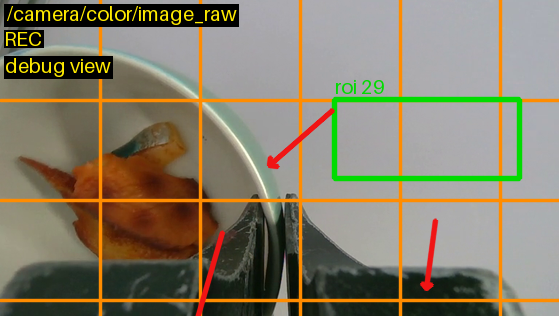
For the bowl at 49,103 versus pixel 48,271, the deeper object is the bowl at 49,103.
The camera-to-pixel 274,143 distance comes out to 34.9 cm.
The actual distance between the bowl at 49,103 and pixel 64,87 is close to 1.3 cm.
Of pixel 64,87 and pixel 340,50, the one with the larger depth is pixel 340,50.
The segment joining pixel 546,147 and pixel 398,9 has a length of 18.6 cm.
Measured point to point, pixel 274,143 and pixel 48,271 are 31.7 cm apart.
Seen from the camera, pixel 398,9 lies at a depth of 27.2 cm.
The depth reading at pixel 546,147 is 28.3 cm.
